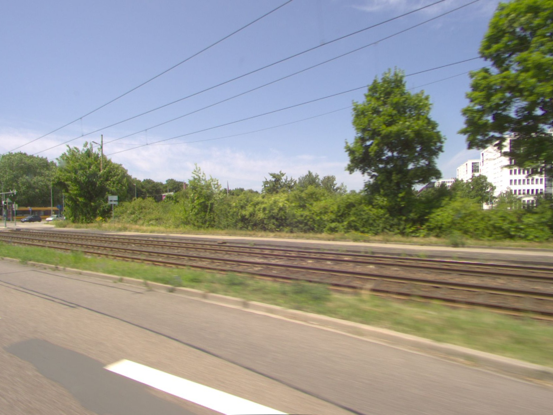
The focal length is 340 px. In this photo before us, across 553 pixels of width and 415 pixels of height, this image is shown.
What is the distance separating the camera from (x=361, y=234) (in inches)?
772

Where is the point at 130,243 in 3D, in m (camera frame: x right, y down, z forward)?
(-8.38, 2.01, 19.30)

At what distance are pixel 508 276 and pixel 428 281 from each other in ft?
7.99

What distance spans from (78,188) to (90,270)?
130 ft

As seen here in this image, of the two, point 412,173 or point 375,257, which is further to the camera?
point 412,173

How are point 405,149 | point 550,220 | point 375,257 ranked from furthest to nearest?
point 405,149 → point 550,220 → point 375,257

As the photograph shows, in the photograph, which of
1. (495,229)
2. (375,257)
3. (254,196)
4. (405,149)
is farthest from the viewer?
(254,196)

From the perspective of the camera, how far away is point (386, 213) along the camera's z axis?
20031 mm

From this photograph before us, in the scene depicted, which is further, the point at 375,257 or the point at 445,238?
the point at 445,238

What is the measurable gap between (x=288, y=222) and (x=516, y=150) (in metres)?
14.2

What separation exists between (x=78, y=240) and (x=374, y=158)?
783 inches

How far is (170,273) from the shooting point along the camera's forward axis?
8.37 metres

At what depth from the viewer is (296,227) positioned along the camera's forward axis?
78.9 feet

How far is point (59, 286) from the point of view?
7352 mm

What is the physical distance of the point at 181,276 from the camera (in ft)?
25.6

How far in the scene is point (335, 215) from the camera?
2196 centimetres

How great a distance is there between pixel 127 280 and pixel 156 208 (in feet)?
105

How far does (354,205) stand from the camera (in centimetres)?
2177

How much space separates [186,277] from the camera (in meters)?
7.36

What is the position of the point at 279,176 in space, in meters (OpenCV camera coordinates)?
(0.47, -4.34, 49.90)

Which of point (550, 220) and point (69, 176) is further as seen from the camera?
point (69, 176)

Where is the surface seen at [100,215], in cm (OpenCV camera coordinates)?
(-2230, 101, 4255)

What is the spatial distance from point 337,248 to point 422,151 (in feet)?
24.6
